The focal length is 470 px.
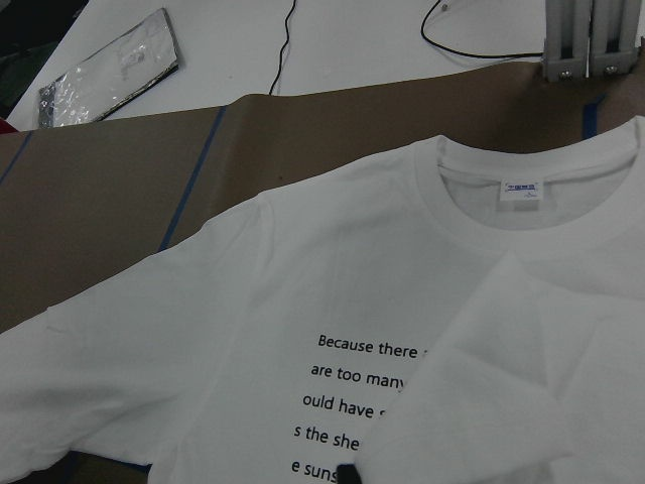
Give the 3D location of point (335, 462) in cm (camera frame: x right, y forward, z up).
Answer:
(0.8, 31.8, -15.2)

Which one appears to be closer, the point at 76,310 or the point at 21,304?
the point at 76,310

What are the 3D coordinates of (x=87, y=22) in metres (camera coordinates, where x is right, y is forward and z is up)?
(-0.604, 1.186, 0.556)

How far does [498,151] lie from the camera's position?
394 mm

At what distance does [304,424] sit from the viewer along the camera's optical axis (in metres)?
0.340

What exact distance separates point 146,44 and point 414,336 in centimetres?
90.5

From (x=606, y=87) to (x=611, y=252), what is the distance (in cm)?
15.5

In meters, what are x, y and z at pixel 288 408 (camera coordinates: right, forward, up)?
(-0.026, 0.351, -0.127)

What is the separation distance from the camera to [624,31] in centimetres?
35.8

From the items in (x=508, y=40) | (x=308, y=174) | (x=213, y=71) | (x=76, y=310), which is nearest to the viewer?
(x=308, y=174)

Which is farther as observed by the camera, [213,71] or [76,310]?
[213,71]

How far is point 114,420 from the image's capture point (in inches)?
16.01

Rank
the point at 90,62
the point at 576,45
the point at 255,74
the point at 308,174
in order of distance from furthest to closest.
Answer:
the point at 90,62
the point at 255,74
the point at 308,174
the point at 576,45

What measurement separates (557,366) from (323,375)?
0.162 metres

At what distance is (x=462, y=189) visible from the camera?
388 mm

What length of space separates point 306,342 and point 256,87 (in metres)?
0.505

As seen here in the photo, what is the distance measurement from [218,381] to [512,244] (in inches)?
10.17

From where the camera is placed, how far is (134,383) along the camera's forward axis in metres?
0.419

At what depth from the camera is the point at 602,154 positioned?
1.163 ft

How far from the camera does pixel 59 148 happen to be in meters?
0.695

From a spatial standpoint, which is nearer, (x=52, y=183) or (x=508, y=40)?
(x=508, y=40)

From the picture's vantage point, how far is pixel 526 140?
0.388 m

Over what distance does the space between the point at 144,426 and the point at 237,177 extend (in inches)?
10.12
